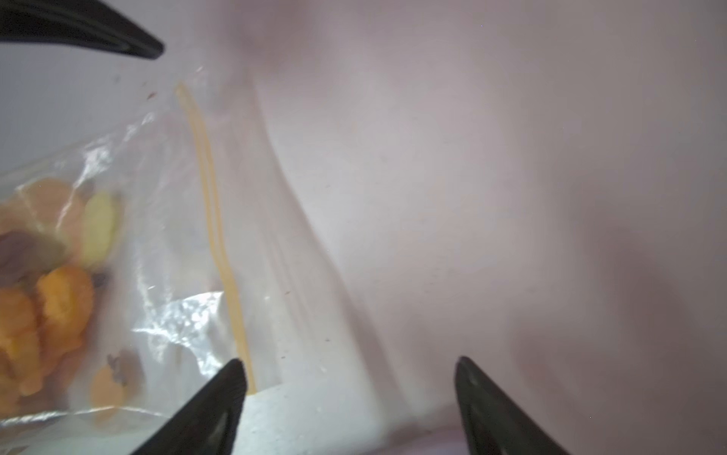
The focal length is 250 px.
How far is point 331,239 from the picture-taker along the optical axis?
15.9 cm

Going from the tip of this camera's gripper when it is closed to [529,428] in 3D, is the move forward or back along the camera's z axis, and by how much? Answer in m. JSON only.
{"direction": "back", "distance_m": 0.027}

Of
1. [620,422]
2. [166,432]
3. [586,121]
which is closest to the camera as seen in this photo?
[166,432]

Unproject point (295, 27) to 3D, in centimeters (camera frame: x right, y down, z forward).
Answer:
(-4.2, -13.9, 19.0)

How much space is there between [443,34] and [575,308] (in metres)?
0.185

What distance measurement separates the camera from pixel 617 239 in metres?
0.149

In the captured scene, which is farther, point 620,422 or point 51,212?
point 51,212

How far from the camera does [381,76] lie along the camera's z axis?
17.7cm

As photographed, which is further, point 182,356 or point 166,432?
point 182,356

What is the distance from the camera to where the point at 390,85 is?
175 mm

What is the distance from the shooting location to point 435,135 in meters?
0.167

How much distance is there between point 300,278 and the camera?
0.156 metres

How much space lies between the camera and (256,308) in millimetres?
155

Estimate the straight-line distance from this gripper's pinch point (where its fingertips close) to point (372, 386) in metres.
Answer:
0.060

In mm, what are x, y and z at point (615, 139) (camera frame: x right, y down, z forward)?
(166, -52, 160)

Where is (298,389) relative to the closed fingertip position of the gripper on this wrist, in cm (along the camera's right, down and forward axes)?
(-3.1, 3.6, 5.1)

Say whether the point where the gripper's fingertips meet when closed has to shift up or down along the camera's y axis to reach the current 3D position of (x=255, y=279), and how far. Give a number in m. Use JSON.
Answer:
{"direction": "up", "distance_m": 0.020}

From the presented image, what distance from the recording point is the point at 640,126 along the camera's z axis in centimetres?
16.1

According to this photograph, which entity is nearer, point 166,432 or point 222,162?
point 166,432

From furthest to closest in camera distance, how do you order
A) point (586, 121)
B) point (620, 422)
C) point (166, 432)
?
point (586, 121)
point (620, 422)
point (166, 432)

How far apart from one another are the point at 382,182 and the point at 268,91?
102 mm

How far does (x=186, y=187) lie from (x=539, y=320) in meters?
0.232

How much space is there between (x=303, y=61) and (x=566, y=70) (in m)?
0.180

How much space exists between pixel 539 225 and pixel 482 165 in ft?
0.156

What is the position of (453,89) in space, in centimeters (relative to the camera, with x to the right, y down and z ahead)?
(6.9, -8.7, 17.2)

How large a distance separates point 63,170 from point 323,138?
0.622ft

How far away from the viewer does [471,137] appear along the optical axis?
0.543 feet
